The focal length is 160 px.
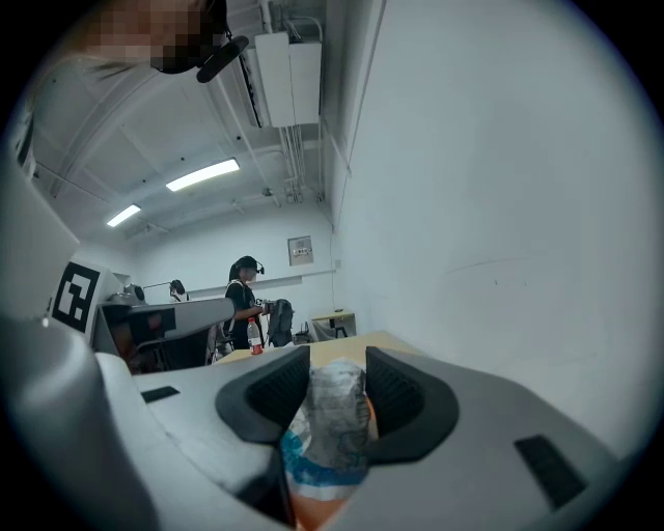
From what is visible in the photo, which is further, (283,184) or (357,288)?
(283,184)

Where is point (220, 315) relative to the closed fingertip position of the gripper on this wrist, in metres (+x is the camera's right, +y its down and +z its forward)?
(-0.106, -0.007, 0.026)

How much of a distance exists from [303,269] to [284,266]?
0.395m

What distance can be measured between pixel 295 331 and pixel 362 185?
289.2 centimetres

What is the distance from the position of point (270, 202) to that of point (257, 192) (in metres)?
0.449

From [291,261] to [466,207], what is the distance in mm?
3077

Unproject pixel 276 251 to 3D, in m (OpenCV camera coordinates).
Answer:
(-1.217, -0.381, 3.151)

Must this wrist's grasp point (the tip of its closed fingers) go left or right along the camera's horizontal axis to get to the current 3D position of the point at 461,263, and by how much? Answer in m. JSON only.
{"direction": "right", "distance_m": 0.366}

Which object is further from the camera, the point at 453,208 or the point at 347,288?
the point at 347,288

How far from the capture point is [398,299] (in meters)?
0.809

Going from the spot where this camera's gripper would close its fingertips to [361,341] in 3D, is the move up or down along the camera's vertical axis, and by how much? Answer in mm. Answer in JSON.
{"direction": "down", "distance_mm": 370}

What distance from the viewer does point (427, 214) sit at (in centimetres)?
48.9

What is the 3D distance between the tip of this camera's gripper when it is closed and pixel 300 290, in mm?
3107

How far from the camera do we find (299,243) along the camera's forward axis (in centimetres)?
318.4

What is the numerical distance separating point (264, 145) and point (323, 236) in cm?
196.5

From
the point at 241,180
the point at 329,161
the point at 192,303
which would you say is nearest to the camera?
the point at 192,303

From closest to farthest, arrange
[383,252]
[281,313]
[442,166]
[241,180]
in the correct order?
[442,166]
[383,252]
[281,313]
[241,180]

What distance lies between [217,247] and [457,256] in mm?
4117

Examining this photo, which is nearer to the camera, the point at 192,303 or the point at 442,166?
the point at 192,303

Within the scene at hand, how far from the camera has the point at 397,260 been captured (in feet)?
2.519

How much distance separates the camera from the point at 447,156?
0.333 metres

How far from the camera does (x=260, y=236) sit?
3166 millimetres

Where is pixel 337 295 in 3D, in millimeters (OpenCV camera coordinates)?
(56, 506, 3105)

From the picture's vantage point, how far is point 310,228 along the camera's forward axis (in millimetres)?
3223

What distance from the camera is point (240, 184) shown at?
2.642m

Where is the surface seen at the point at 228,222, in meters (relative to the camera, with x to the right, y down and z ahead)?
(-2.463, -1.100, 3.169)

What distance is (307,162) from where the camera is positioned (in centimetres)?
243.1
